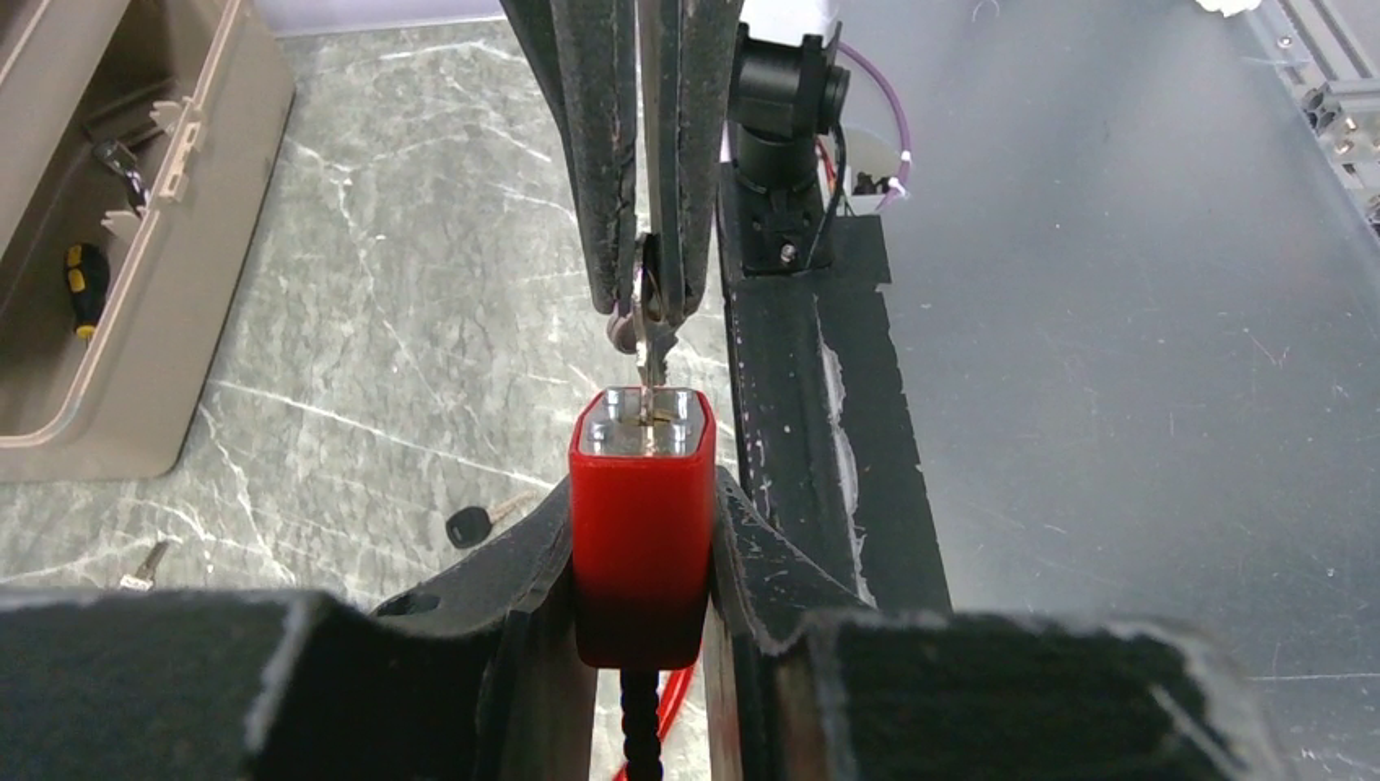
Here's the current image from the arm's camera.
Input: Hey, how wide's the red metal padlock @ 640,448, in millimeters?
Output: 17
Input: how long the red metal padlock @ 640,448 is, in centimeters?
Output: 3.7
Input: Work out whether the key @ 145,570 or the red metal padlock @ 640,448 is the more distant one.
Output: key
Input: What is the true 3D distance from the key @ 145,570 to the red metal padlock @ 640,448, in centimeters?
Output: 53.9
